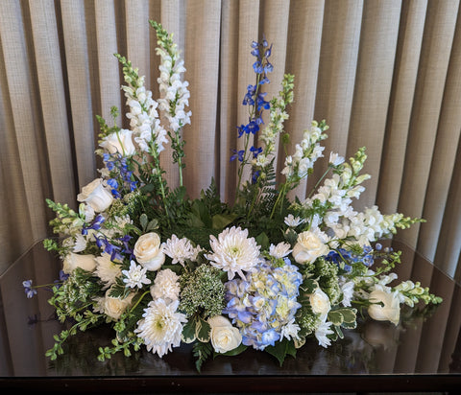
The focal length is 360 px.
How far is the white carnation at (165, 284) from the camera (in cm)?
64.9
